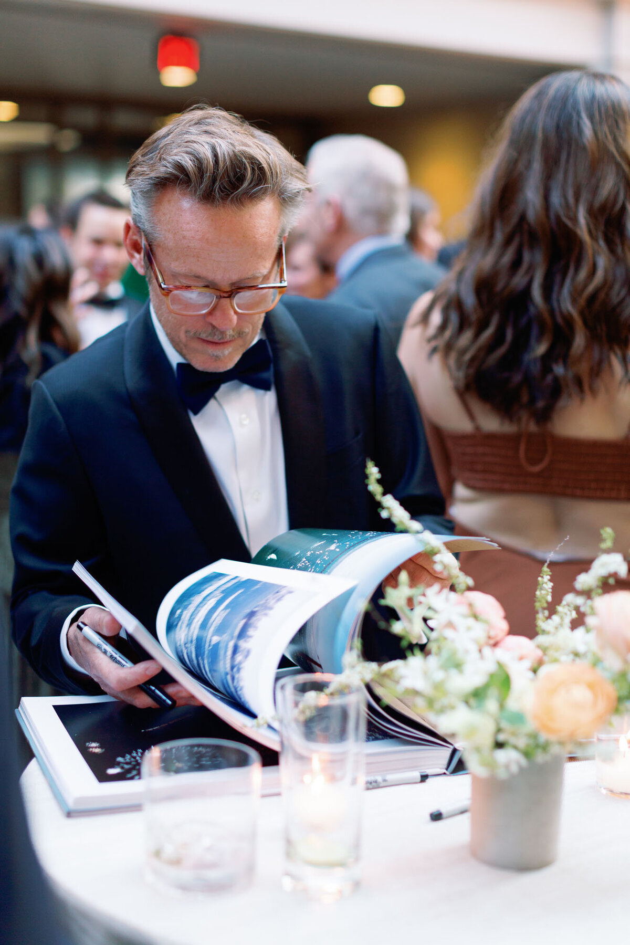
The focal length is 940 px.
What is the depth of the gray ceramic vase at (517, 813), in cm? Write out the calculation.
Edges: (530, 761), (530, 869)
True size ≈ 10.6 cm
Apparent size = 869 - 761 = 108 px
Depth = focal length * true size / apparent size = 940 * 10.6 / 108 = 92.3 cm
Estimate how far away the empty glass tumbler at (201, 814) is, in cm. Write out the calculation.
Edges: (201, 737), (201, 891)
True size ≈ 14.5 cm
Apparent size = 891 - 737 = 154 px
Depth = focal length * true size / apparent size = 940 * 14.5 / 154 = 88.5 cm
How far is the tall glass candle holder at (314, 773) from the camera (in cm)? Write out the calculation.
Edges: (318, 674), (318, 896)
True size ≈ 21.0 cm
Apparent size = 896 - 674 = 222 px
Depth = focal length * true size / apparent size = 940 * 21.0 / 222 = 88.9 cm
